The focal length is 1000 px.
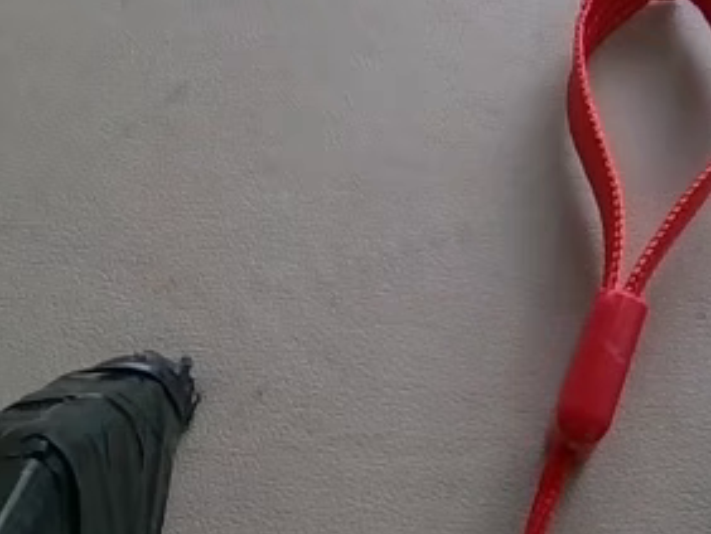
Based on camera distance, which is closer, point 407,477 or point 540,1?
point 407,477

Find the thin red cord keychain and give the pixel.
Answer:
[626,210]

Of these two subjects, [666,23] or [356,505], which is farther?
[666,23]

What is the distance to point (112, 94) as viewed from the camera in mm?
131

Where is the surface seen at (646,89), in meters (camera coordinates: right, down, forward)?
(0.037, -0.022, 0.124)

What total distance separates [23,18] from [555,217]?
3.05 inches

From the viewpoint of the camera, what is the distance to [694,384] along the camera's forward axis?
0.339 feet

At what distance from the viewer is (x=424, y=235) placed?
0.115 m

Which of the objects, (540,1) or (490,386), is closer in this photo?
(490,386)

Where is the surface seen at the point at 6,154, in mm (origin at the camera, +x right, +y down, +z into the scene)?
(-43, -14, 126)

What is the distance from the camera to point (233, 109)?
0.420 ft

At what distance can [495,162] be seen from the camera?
120 millimetres

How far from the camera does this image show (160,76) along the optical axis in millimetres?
132

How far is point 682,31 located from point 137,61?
0.072m

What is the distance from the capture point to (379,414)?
10.4 centimetres

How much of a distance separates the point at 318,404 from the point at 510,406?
2.0cm

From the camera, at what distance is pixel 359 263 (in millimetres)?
114
